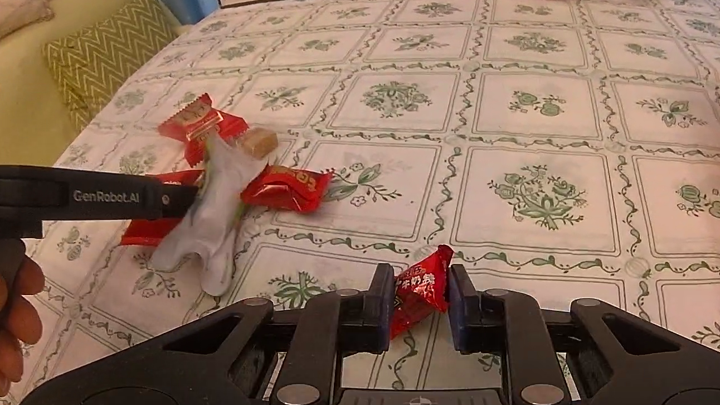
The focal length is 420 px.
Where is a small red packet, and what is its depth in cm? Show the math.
Position in the image: (295, 189)
Edges: (283, 209), (289, 167)
Apparent size = sqrt((289 - 283)^2 + (209 - 167)^2) = 42 px
Actual size: about 2.3 cm
Distance from the camera = focal length * actual size / apparent size = 420 * 2.3 / 42 = 23.0 cm
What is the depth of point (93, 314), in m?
0.179
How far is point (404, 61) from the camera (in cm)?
33.5
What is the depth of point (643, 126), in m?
0.245
